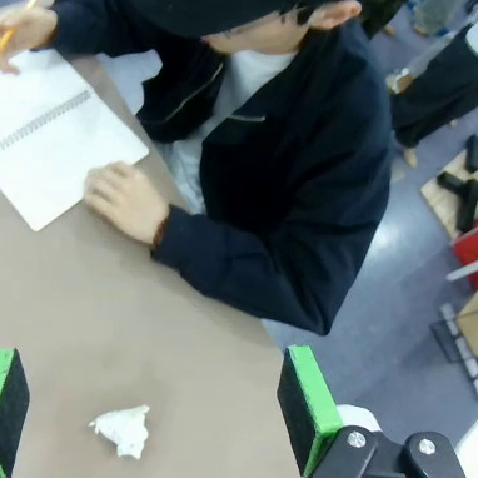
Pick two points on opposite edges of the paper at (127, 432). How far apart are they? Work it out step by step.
Physical size ~ 6.4 cm
Opposite edges: (95, 432), (147, 432)
Size in pixels = 147 - 95 = 52 px
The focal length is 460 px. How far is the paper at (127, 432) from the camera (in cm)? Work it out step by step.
Depth = focal length * physical size / size in pixels = 460 * 6.4 / 52 = 56.6 cm
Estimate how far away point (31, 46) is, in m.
0.592
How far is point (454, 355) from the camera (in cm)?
175.8
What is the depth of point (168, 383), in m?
0.566
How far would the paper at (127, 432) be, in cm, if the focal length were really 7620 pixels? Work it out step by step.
Depth = focal length * physical size / size in pixels = 7620 * 6.4 / 52 = 937.8 cm
